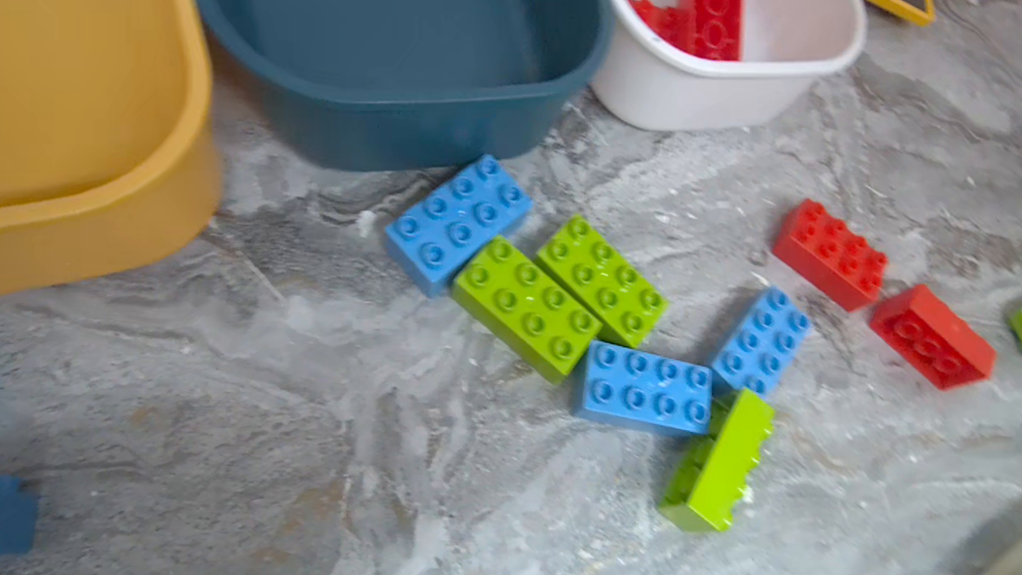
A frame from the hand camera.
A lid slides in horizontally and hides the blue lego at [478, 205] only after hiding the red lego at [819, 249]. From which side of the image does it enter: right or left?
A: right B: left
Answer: A: right
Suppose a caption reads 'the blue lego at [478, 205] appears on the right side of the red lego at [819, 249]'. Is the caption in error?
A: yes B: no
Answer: A: yes
